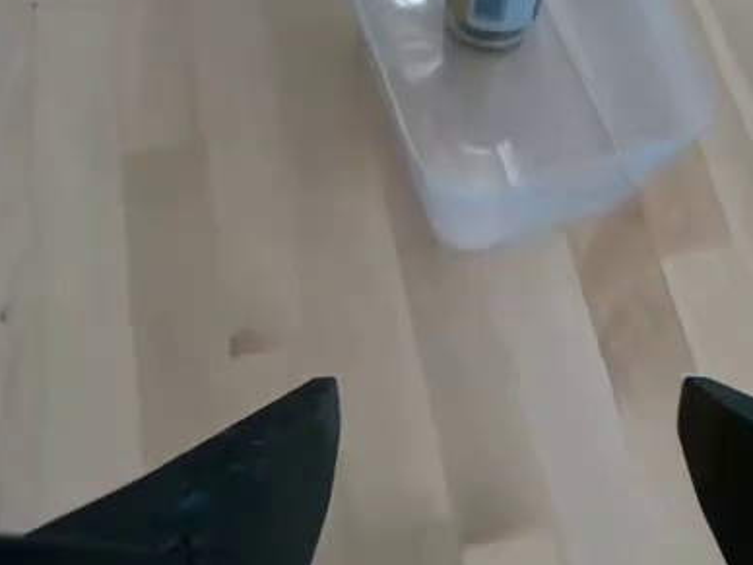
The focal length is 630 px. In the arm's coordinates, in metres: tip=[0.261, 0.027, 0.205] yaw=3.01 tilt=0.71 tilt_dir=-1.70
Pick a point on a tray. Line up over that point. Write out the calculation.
Tray: pixel (521, 127)
Spot straight below the gripper: (481, 489)
Error right in the picture ≈ 0.026 m
Error up in the picture ≈ 0.205 m
Picture right, in the arm's axes = (cos(yaw), sin(yaw)) = (cos(3.01), sin(3.01)) = (-0.991, 0.131)
Picture up, in the arm's axes = (-sin(yaw), cos(yaw)) = (-0.131, -0.991)
Move = error right × picture right + error up × picture up = 0.026 × (-0.991, 0.131) + 0.205 × (-0.131, -0.991) = (-0.053, -0.200) m
New position = tip + move = (0.261, 0.027) + (-0.053, -0.200) = (0.208, -0.173) m
Distance to move = √((-0.053)² + (-0.200)²) = 0.207 m
Lined up before moving (within 0.02 m)? 0.207 ≥ 0.02, so no
